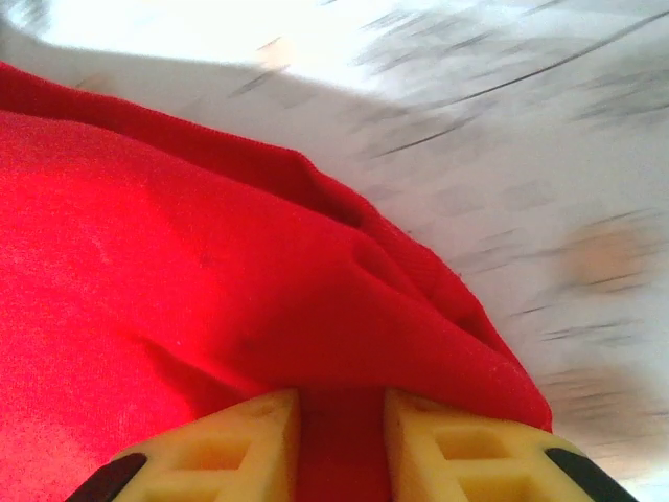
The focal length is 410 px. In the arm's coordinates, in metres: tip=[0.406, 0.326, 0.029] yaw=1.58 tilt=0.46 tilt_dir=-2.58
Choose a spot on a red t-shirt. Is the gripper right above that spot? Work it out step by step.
Red t-shirt: at (210, 263)
Spot straight below the gripper: (342, 406)
Error right in the image ≈ -0.026 m
Error up in the image ≈ 0.034 m
Image right, in the arm's axes = (cos(yaw), sin(yaw)) = (cos(1.58), sin(1.58)) = (-0.009, 1.000)
Image up, in the arm's axes = (-sin(yaw), cos(yaw)) = (-1.000, -0.009)
Move = error right × image right + error up × image up = -0.026 × (-0.009, 1.000) + 0.034 × (-1.000, -0.009) = (-0.034, -0.026) m
New position = tip + move = (0.406, 0.326) + (-0.034, -0.026) = (0.372, 0.300) m
Length of the move = √((-0.034)² + (-0.026)²) = 0.043 m
Lined up (within 0.02 m)? 0.043 ≥ 0.02, so no
